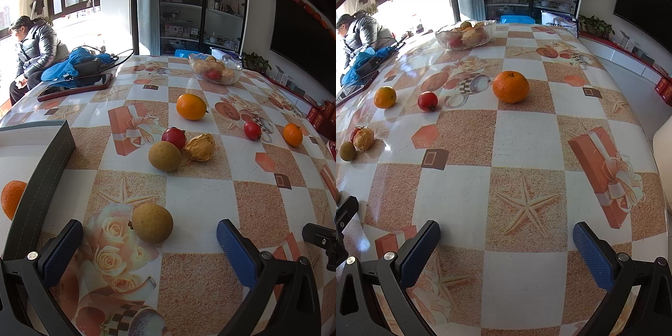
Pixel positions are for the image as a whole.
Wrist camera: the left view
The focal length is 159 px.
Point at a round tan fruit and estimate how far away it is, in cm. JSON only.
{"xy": [152, 223], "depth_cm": 9.2}
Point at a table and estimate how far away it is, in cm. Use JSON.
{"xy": [199, 202], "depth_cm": 12.3}
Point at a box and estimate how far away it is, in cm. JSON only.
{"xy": [55, 165], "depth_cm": 12.4}
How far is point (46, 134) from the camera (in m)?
0.150
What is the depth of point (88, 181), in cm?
13.4
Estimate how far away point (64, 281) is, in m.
0.084
